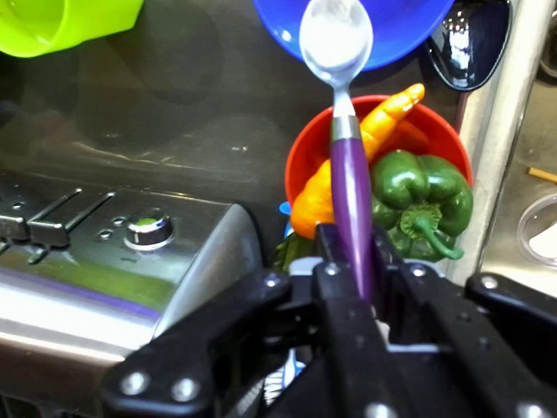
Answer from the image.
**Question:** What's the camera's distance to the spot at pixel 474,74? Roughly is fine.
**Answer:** around 29 centimeters

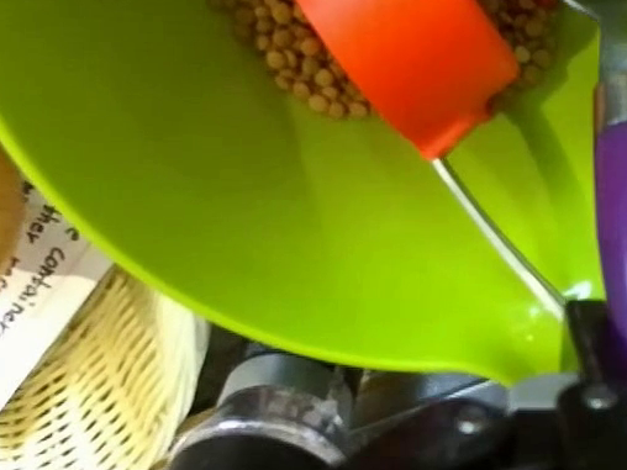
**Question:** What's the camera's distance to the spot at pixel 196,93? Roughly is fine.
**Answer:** around 25 centimeters

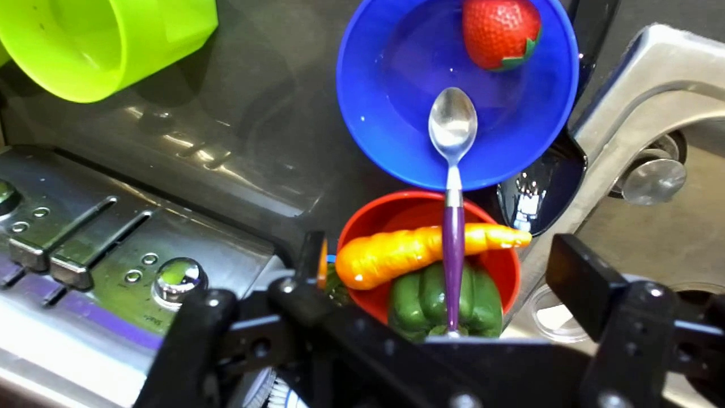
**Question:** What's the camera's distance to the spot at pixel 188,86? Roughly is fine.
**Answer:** around 34 centimeters

